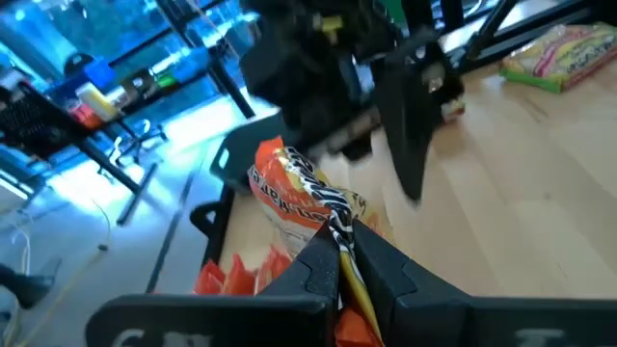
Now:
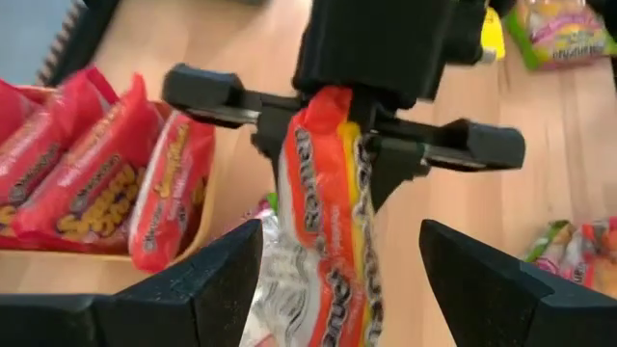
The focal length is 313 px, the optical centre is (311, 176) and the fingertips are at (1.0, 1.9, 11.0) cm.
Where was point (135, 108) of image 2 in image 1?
[237, 276]
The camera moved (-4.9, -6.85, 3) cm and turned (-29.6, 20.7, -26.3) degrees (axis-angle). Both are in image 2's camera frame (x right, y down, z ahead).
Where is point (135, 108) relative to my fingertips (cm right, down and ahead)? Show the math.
Same point in image 1: (237, 276)
Lens distortion: small
With the camera's turn undone = (237, 276) rotated by (29.6, -20.7, 26.3) degrees = (96, 35)
Parallax in y = 35 - 108 = -73 px
Pixels from centre = 35 - 176 = -141 px
Depth = (focal length * move down - pixels from centre * move ahead) / parallax = (313 * (-6.85) - (-141) * 3) / (-73) = (-2144.05 - (-423)) / (-73) = -1721.05 / (-73) = 23.6 cm
Right of the camera = (x - centre x) * depth / focal length = (135 - 311) * 23.6 / 313 = -13.3 cm
Down from the camera = (y - centre y) * depth / focal length = (108 - 176) * 23.6 / 313 = -5.1 cm
Offset = (right, down, depth) - fingertips = (-13.3, -5.1, 23.6) - (1.0, 1.9, 11.0) = (-14.3, -7.0, 12.6) cm
Between the fingers? no
